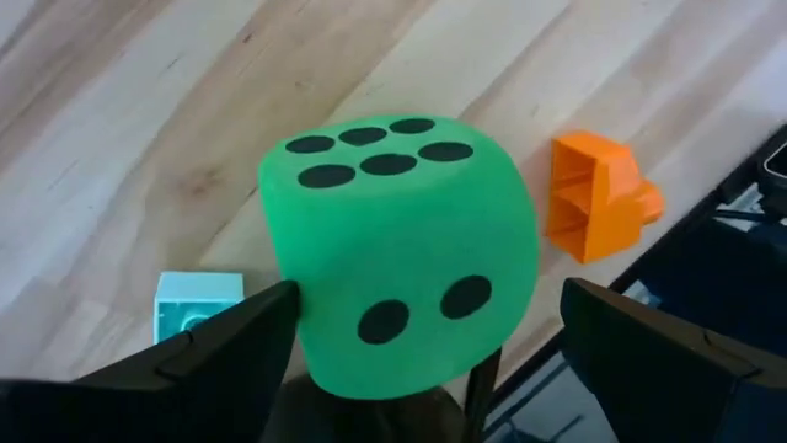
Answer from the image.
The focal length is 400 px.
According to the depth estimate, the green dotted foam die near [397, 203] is 103 mm from the camera.
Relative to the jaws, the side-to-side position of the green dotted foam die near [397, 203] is 10 mm left.
